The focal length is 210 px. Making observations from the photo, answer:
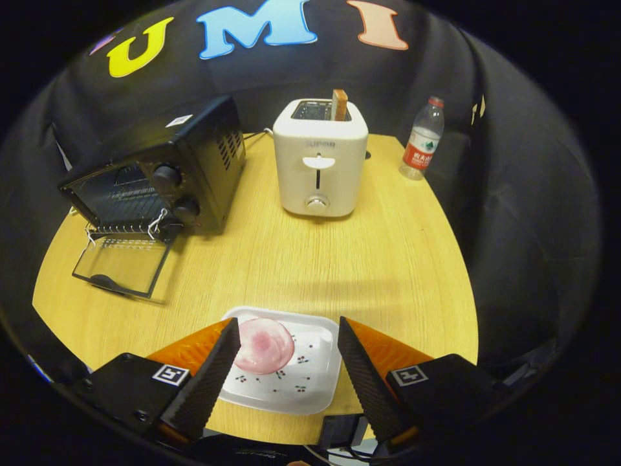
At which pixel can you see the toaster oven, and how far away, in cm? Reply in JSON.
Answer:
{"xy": [160, 171], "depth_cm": 18.3}

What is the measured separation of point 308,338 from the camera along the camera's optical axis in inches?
8.54

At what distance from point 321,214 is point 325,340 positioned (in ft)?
0.681

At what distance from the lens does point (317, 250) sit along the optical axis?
30.2 centimetres

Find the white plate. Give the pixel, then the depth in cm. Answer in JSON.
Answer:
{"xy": [305, 382], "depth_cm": 17.7}

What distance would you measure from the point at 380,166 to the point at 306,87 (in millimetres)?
345

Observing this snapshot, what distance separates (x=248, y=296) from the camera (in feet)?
0.819

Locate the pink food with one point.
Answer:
[264,346]

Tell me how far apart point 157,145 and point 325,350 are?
13.09 inches

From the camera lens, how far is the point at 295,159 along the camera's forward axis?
0.780 ft

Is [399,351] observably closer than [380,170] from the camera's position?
Yes

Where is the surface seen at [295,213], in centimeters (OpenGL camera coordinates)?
(-2.4, 3.6, -32.8)

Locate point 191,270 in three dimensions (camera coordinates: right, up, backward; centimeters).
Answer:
(-17.7, -6.3, -26.9)

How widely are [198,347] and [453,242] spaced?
15.98 inches

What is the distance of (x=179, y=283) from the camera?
9.98 inches

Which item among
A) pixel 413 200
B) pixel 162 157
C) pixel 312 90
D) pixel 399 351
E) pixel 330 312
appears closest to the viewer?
pixel 399 351

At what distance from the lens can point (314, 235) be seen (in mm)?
318

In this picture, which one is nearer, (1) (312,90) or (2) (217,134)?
(2) (217,134)

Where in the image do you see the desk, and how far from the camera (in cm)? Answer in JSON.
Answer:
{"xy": [275, 259], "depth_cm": 28.9}

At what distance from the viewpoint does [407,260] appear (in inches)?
11.55

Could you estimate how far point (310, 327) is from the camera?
22.6 cm
